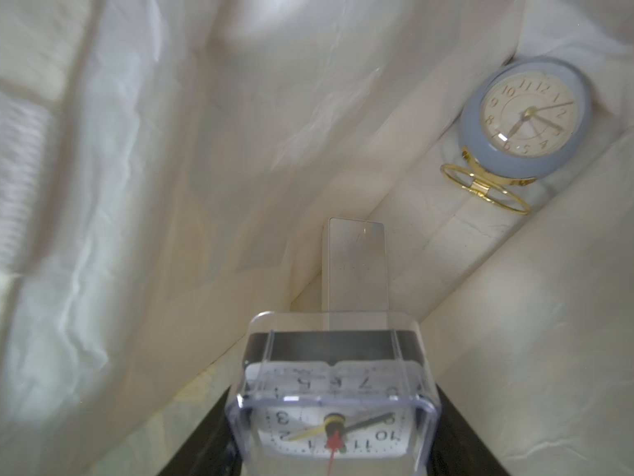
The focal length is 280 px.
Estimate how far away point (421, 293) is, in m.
0.274
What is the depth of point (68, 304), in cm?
7.8
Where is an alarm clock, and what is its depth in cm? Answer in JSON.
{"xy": [528, 114], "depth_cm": 21.1}
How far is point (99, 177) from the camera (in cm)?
7.8
